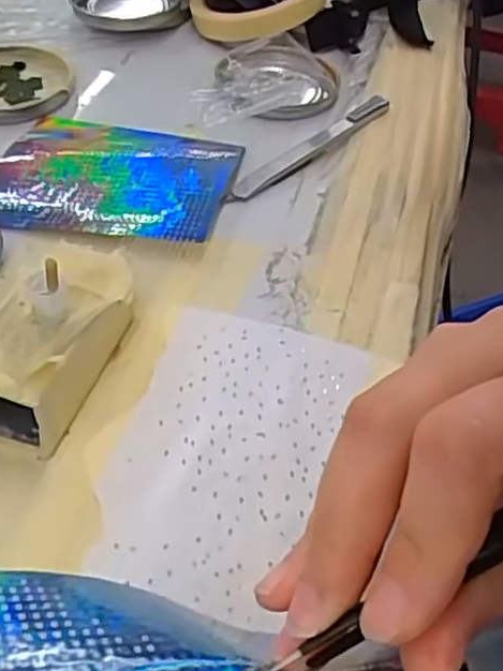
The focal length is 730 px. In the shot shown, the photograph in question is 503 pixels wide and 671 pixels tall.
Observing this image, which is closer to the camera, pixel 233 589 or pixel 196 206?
pixel 233 589

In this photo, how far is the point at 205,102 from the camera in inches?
16.63

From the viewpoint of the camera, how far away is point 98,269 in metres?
0.293

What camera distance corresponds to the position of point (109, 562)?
0.247m

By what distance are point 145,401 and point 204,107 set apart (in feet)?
0.675

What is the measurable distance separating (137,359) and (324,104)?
22.9 cm

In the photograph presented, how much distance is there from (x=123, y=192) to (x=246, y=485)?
175mm

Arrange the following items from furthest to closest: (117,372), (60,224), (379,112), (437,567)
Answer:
(379,112)
(60,224)
(117,372)
(437,567)

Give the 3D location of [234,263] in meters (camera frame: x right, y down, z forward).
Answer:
(-0.008, -0.035, 0.351)

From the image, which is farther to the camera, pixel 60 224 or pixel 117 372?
pixel 60 224

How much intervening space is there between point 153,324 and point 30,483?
0.086 metres

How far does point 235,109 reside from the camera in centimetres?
42.3

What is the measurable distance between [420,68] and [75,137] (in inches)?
9.21

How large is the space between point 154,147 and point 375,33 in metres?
0.223

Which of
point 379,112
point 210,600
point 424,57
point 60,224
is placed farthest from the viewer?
point 424,57

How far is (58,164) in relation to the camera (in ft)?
1.266

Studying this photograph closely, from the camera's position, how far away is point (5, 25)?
0.518m

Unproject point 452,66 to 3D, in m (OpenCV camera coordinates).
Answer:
(0.138, -0.185, 0.486)

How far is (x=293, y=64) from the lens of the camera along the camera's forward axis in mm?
483

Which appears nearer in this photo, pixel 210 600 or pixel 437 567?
pixel 437 567

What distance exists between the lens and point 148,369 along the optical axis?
0.992 feet

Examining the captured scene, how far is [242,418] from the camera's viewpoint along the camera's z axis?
288 millimetres

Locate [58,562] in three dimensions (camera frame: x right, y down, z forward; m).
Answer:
(-0.063, 0.074, 0.246)
